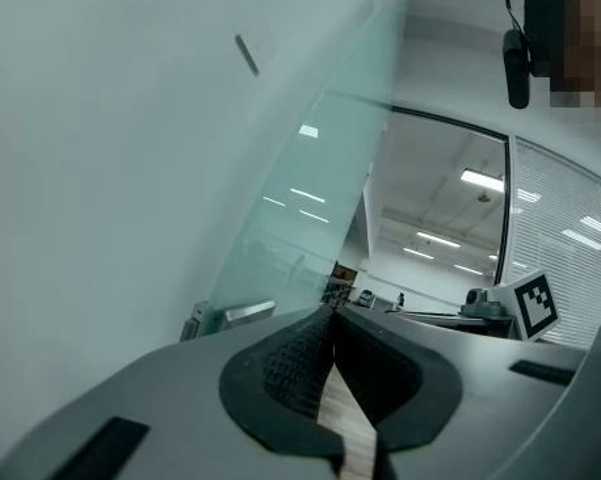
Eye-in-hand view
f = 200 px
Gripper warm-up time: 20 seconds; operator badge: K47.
**Question:** Going by depth from the camera, is the spot at pixel (238, 105) the nearer one relative to the spot @ (234, 312)? Reply YES or NO.
**Answer:** NO

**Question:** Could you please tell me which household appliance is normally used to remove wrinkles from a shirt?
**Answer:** A clothes iron.

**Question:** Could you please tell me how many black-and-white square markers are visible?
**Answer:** There is one black-and-white square marker visible.

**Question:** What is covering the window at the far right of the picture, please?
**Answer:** It is covered by white horizontal blinds.

**Question:** Can you tell me which is farther away, the spot at pixel (459, 295) or the spot at pixel (428, 74)?
**Answer:** spot at pixel (459, 295)

**Question:** What's the range from the camera to the spot at pixel (400, 244)? I need it in m.
**Answer:** 5.28

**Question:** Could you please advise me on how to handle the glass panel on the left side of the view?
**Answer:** Move it slowly and gently, and avoid knocking it with anything hard, since glass can crack or shatter.

**Question:** Where along the depth axis is the spot at pixel (487, 179), counting from the camera? I need it in m.
**Answer:** 1.71

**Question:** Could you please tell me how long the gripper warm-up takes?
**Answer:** The gripper warm-up takes 20 seconds.

